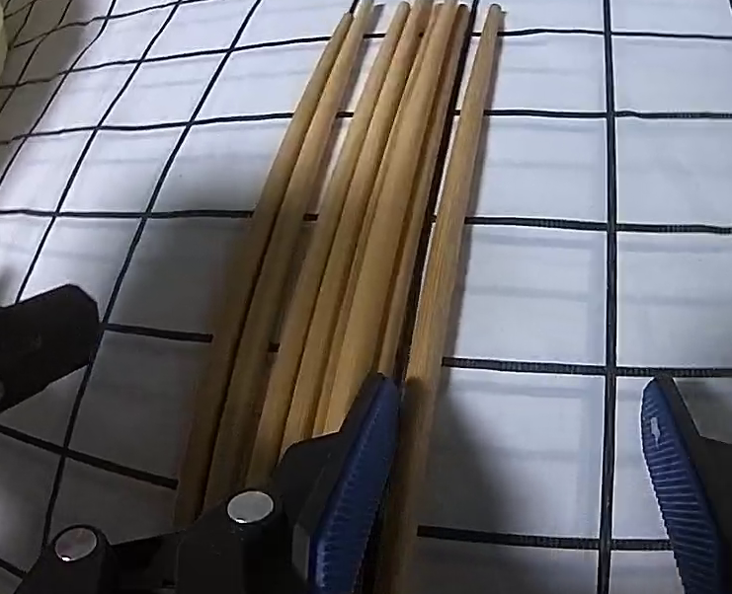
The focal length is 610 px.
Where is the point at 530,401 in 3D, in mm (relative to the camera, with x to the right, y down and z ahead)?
(35, 23, 128)

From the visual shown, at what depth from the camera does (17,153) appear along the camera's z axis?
232mm

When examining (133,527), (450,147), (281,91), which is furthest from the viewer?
(281,91)

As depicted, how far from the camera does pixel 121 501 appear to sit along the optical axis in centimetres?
14.3

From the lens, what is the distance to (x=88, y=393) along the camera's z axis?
16.2 centimetres

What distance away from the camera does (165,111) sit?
213 millimetres

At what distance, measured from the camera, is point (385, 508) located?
123 millimetres

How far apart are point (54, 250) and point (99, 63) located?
103mm

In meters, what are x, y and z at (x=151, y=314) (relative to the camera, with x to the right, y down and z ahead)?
(-0.063, 0.006, 0.168)

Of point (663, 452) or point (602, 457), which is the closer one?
point (663, 452)

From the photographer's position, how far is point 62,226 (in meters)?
0.199

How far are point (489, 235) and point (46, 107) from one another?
0.706 feet

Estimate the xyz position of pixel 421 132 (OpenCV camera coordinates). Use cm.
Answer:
(1.5, -4.7, 17.0)

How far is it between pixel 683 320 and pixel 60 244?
7.69 inches

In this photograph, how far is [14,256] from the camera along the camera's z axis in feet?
0.657

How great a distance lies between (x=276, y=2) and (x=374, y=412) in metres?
0.188

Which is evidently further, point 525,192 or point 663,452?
point 525,192

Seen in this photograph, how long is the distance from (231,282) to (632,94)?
127 millimetres

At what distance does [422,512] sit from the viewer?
0.123 meters

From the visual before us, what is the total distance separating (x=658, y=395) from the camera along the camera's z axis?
10.3 cm

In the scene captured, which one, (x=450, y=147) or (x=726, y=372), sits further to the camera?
(x=450, y=147)

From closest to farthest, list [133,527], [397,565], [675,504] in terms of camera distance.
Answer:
[675,504] < [397,565] < [133,527]
